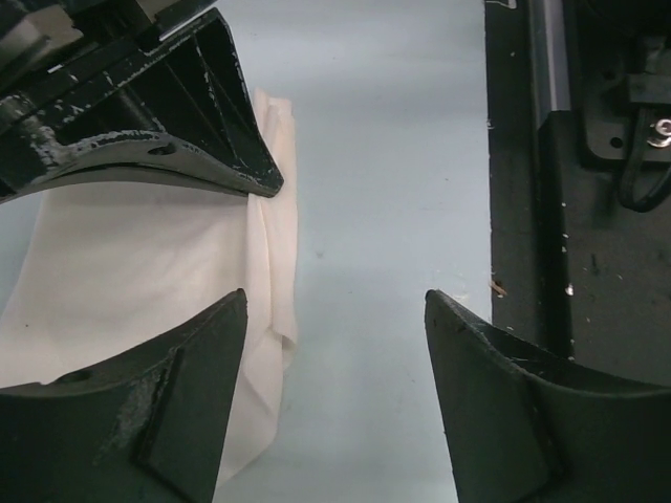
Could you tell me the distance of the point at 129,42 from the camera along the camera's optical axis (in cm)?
11.5

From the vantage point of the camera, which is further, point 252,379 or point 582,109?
point 582,109

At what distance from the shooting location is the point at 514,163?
23.2cm

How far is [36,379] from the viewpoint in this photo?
196 millimetres

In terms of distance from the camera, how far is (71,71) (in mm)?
97

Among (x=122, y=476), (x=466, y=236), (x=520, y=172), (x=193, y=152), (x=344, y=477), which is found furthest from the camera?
(x=520, y=172)

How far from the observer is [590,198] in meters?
0.207

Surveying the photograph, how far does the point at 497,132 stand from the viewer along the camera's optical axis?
0.235 metres

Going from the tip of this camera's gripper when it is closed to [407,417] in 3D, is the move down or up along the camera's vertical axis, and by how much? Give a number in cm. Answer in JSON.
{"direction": "down", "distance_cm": 5.6}

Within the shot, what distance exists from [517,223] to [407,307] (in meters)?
0.081

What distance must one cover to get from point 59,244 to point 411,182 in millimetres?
189

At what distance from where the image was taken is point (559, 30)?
23.6cm

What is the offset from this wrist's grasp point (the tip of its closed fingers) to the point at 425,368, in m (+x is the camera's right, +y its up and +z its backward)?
(0.042, -0.035, -0.041)

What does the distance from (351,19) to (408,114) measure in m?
0.075

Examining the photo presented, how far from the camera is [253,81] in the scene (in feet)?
0.779

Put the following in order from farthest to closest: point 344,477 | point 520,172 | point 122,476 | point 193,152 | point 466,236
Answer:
1. point 520,172
2. point 466,236
3. point 344,477
4. point 193,152
5. point 122,476

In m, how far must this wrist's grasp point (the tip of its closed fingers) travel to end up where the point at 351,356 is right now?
0.054

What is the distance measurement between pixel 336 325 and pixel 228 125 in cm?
10.3

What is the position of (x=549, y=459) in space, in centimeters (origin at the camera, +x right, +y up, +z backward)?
(3.3, -3.2, -6.3)

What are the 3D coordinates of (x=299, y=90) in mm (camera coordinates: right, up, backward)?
(-23, 94, -235)

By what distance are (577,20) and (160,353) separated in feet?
0.881

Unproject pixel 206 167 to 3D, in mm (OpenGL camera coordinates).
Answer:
(-51, 33, -156)

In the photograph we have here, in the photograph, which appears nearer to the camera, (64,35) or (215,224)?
(64,35)

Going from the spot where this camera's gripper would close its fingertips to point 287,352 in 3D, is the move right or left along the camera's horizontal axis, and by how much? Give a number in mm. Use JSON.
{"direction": "left", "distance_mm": 23}

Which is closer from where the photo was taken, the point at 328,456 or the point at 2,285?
the point at 328,456

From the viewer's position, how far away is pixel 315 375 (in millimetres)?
192

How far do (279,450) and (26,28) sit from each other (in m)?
0.172
